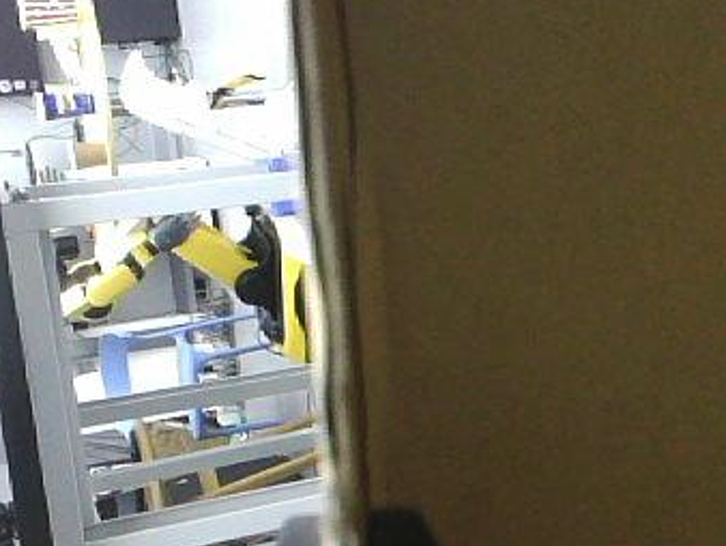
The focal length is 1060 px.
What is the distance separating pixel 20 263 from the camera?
164.6 cm

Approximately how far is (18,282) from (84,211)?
0.158 m

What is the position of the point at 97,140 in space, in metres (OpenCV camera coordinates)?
(-0.871, -0.434, 3.497)

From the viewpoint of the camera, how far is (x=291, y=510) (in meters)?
1.805

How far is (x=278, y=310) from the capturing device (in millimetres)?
3589

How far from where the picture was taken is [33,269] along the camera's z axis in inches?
65.21

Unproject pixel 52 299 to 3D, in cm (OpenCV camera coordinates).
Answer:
(-49.7, 4.3, 169.6)

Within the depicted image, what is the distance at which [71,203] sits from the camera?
1697 millimetres

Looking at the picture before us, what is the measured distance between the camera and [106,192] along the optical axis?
5.744 feet

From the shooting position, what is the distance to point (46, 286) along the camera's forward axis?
1.668 m

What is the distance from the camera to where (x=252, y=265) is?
3574mm

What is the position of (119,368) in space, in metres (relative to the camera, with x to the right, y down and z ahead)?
(-1.175, 0.462, 5.088)

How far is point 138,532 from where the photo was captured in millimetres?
1748
